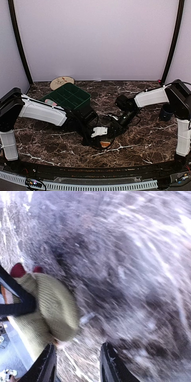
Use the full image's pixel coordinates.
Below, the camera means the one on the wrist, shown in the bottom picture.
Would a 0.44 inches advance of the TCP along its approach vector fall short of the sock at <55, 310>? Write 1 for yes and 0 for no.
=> 1
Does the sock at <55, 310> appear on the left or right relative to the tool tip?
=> left
